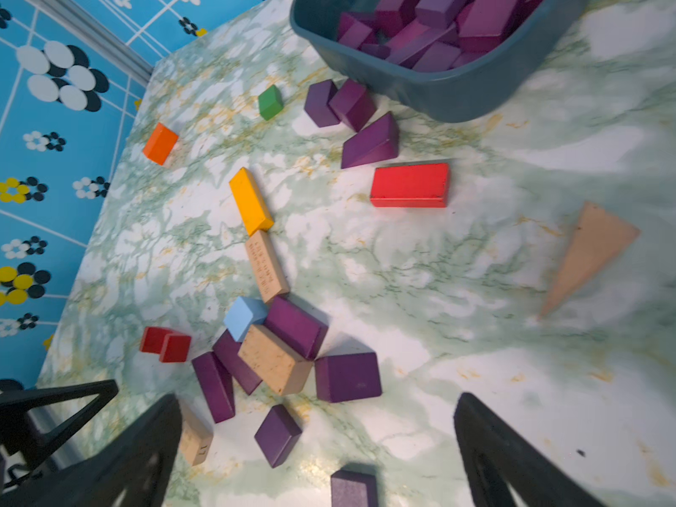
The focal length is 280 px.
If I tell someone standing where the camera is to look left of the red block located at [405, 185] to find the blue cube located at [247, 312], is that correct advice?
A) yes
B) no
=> A
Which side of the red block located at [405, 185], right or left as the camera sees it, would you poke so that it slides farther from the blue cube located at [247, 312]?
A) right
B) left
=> B
